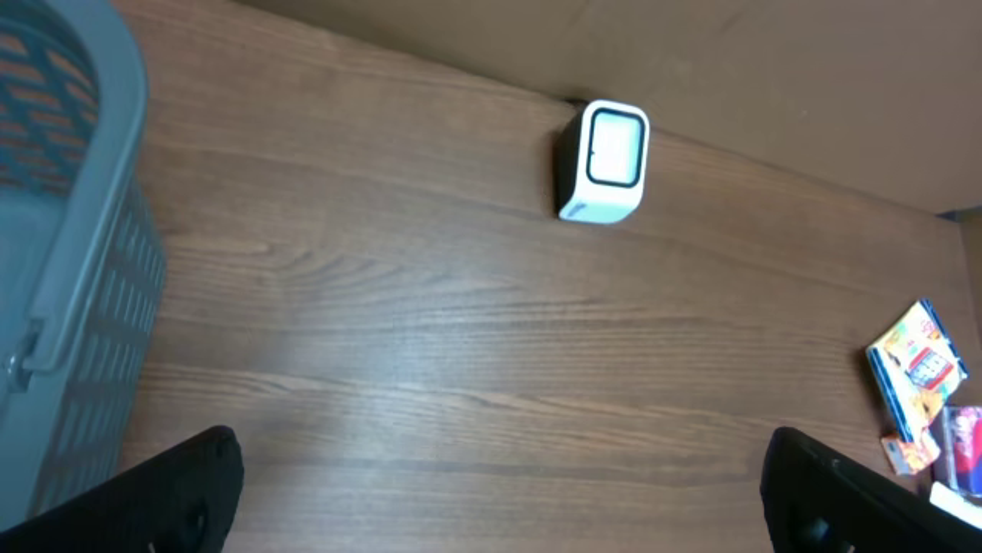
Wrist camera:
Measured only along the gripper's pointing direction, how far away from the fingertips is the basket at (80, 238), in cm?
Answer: 11.0 cm
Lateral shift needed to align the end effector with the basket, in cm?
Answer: 16.2 cm left
